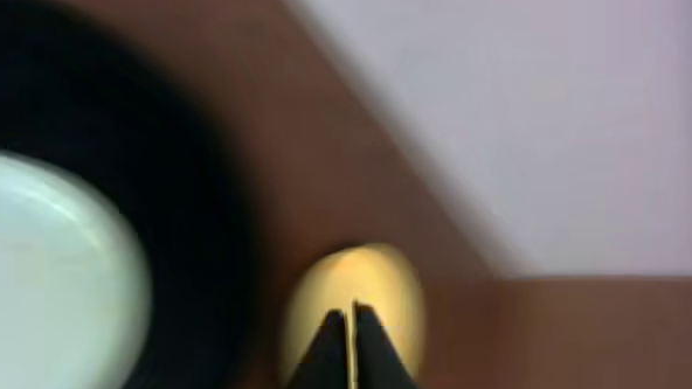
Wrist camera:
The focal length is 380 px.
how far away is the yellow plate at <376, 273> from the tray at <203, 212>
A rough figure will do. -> 23 cm.
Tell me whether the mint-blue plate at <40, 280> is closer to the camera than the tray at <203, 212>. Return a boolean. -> True
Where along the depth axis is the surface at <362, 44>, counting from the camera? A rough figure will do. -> 48 cm.
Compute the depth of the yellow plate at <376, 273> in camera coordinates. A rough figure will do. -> 47 cm.
